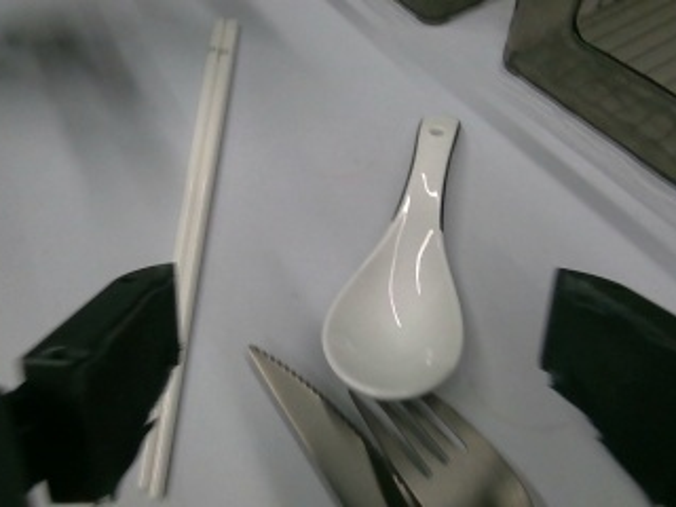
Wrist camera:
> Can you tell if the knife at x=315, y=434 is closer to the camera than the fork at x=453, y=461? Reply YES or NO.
NO
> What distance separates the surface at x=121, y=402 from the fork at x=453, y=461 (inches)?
~3.5 in
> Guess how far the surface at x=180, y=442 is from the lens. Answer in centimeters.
Depth: 14.7 cm.
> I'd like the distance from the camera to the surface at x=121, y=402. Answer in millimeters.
The surface at x=121, y=402 sits about 66 mm away.
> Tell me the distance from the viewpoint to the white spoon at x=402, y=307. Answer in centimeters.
I'd say 16.5 cm.
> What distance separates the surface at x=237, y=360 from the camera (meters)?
Maybe 0.160 m.
